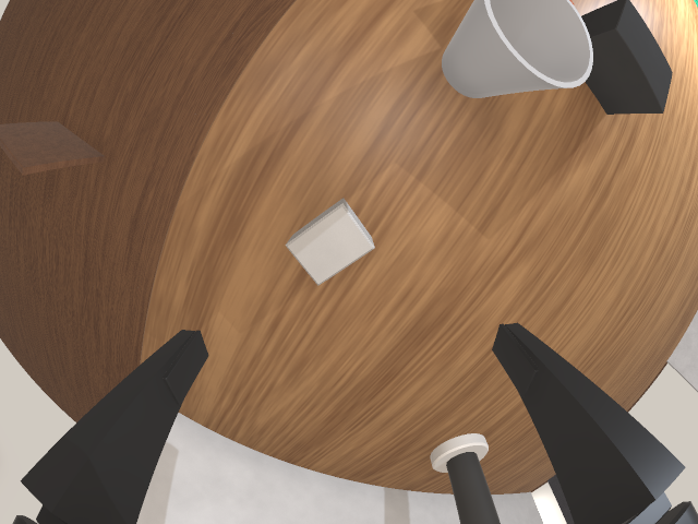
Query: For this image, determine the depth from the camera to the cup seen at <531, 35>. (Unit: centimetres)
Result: approximately 10.6 centimetres
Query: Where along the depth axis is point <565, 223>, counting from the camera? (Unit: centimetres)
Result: approximately 20.7 centimetres
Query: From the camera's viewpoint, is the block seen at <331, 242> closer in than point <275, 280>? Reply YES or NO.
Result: YES
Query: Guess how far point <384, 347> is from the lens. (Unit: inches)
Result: approximately 9.9 inches
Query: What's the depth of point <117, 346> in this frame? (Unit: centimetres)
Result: approximately 130.1 centimetres
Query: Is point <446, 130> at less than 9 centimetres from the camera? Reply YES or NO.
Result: NO
